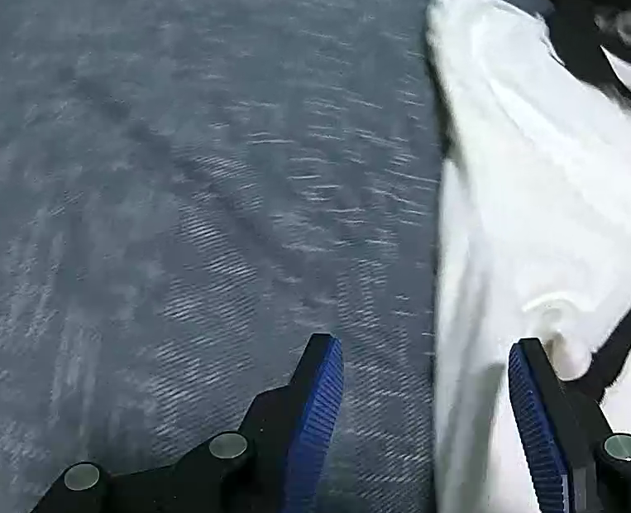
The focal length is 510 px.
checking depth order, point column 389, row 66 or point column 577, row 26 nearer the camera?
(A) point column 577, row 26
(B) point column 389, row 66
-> (B) point column 389, row 66
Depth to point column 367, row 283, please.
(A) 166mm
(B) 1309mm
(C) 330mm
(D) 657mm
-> (A) 166mm
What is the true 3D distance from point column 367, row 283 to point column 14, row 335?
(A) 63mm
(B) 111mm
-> (B) 111mm
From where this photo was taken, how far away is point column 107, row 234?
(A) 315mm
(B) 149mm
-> (B) 149mm
